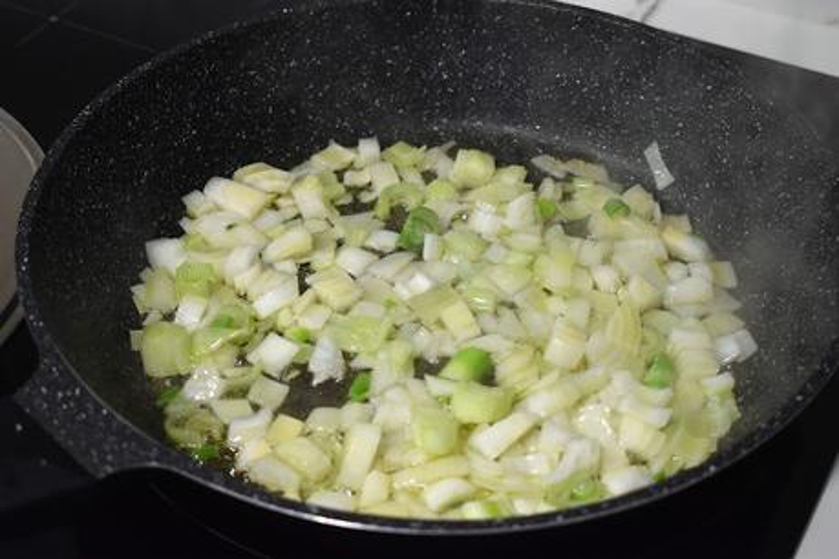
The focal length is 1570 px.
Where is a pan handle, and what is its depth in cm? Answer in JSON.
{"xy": [83, 426], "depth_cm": 48.4}
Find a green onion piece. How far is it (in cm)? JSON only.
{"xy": [192, 426], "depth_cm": 56.6}
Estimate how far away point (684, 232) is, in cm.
64.8
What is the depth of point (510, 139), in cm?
69.7
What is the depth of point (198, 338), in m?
0.595
